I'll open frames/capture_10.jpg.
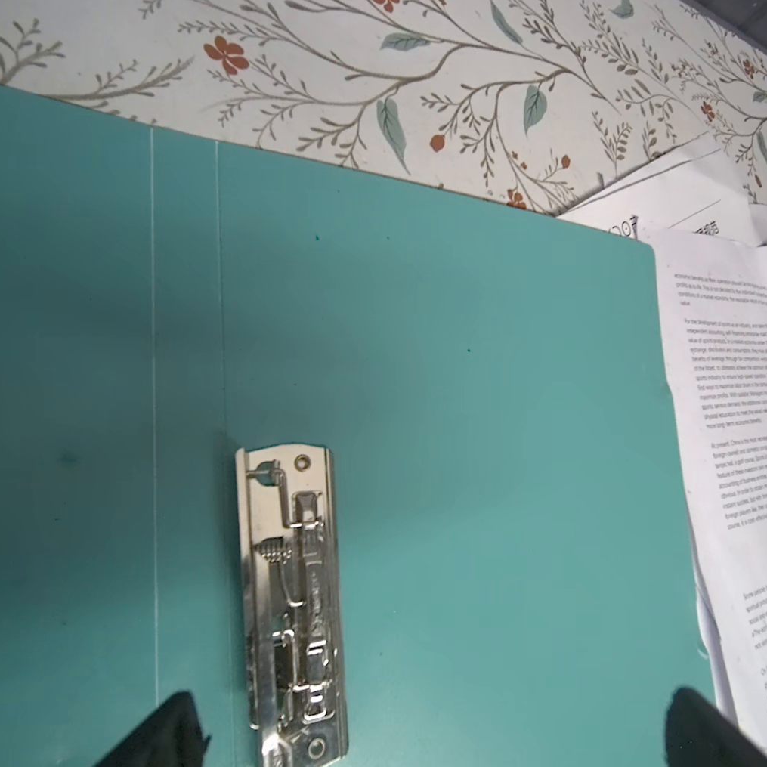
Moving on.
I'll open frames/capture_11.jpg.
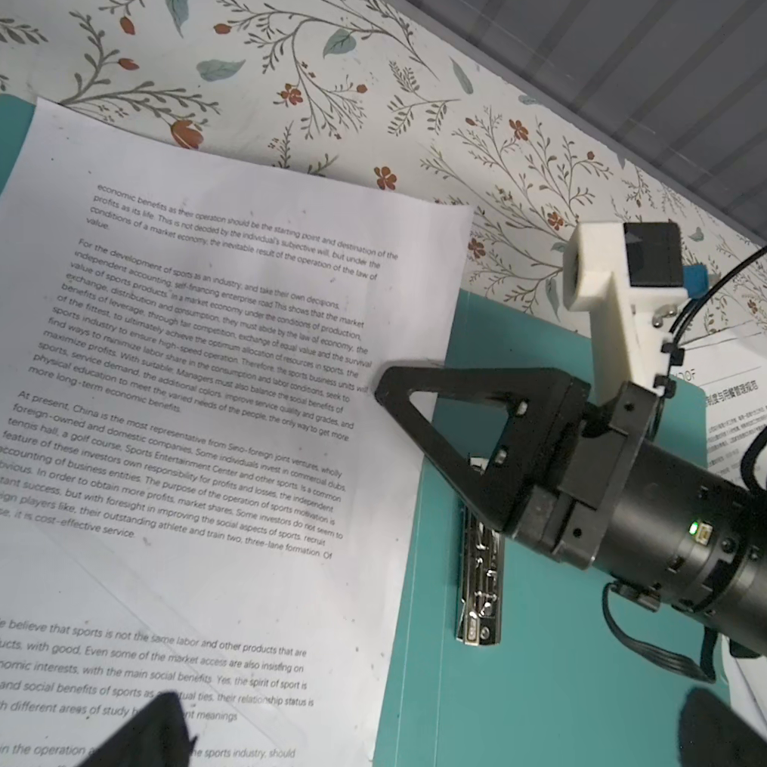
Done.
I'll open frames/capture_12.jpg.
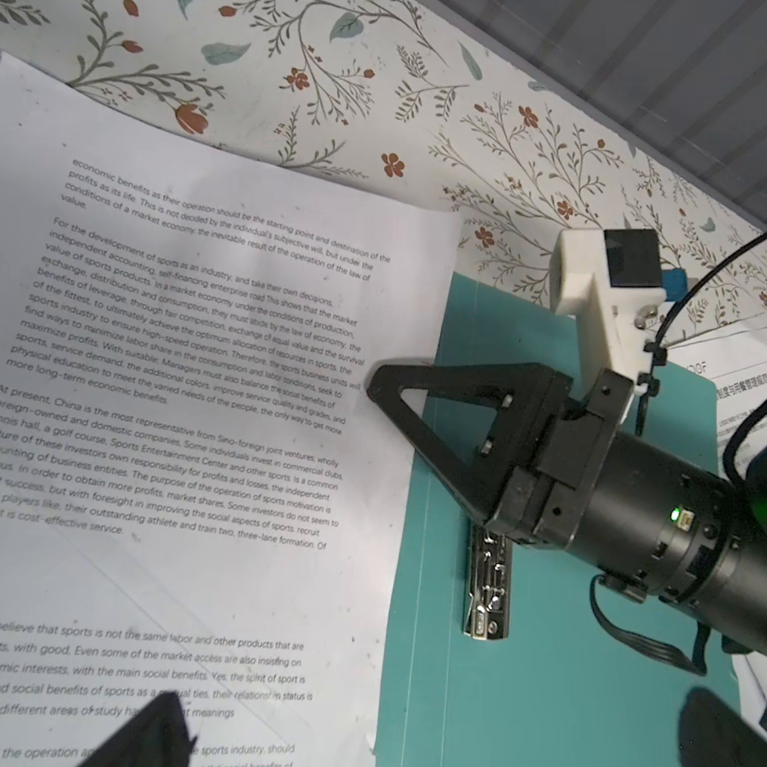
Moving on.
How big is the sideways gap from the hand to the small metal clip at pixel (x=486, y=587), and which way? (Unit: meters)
right 0.032
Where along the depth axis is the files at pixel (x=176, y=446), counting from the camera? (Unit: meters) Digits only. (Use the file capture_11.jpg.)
0.232
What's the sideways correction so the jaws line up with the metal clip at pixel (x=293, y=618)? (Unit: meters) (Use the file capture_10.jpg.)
left 0.043
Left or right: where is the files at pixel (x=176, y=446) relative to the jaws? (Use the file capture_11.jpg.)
left
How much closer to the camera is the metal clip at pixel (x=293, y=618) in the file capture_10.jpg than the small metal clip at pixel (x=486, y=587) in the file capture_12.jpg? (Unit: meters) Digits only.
0.110
